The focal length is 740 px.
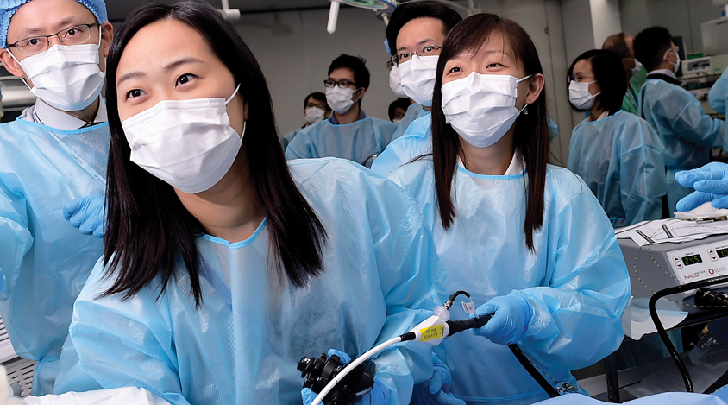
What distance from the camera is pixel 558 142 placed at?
7.77 meters

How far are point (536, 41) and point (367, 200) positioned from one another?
8191 millimetres

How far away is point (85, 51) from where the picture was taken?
1.83 m

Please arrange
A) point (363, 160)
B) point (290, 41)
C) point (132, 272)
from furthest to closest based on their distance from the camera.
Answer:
point (290, 41) > point (363, 160) > point (132, 272)

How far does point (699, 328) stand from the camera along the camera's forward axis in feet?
8.76

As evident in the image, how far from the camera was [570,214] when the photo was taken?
171 centimetres

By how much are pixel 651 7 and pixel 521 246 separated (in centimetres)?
746

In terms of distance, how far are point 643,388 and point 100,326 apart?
163 centimetres

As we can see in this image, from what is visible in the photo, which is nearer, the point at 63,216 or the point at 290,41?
the point at 63,216

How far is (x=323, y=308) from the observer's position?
1.28m

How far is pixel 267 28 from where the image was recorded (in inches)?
326

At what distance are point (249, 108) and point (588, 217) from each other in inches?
33.8

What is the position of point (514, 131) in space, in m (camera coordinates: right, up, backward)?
(0.40, 0.19, -1.94)

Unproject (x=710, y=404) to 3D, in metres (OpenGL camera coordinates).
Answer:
(0.41, -0.24, -0.84)

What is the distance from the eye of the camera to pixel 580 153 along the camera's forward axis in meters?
4.18

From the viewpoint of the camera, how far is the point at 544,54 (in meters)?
9.18

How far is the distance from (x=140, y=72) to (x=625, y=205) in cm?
340

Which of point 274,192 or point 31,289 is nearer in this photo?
point 274,192

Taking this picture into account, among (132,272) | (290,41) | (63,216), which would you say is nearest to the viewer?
(132,272)

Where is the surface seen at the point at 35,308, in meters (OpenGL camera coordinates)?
(-0.74, -0.24, -1.76)

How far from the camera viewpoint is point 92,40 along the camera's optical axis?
6.18 ft

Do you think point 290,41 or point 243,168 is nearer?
point 243,168

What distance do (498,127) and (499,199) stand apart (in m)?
0.18
